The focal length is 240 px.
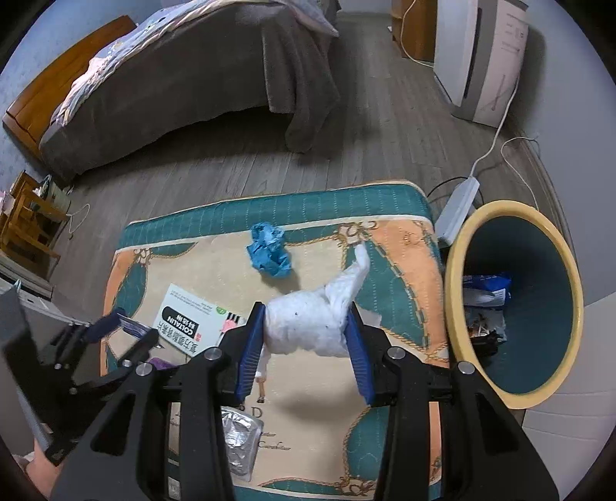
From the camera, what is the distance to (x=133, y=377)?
58 millimetres

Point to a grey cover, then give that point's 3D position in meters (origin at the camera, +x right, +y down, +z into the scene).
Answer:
(192, 77), at (-0.335, -0.521, 0.503)

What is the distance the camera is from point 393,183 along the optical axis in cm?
29.8

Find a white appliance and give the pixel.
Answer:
(481, 58)

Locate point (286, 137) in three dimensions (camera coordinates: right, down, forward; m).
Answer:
(-0.055, -0.350, 0.658)

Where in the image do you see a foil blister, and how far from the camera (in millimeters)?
(241,439), 199 millimeters

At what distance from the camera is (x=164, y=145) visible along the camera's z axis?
874 mm

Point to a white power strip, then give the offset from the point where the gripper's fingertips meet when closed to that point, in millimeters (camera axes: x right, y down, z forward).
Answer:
(457,208), offset (346, -137, 320)

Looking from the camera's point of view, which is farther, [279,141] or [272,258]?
[279,141]

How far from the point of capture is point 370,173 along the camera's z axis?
1.998ft

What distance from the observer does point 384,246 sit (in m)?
0.261

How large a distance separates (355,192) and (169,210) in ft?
2.135

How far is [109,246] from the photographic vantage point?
69.7cm

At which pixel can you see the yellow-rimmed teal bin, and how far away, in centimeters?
(457, 251), 21.1 centimeters

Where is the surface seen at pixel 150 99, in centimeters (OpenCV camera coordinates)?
(-54.1, -53.7, 56.6)

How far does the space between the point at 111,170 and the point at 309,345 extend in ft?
4.716

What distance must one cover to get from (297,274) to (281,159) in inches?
20.41

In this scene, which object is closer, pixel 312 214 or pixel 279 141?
pixel 312 214

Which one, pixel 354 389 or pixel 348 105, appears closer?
pixel 354 389

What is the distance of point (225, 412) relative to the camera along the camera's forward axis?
21.6 cm

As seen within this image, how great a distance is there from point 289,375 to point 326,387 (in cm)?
4.1

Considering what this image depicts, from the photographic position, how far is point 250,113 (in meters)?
0.837
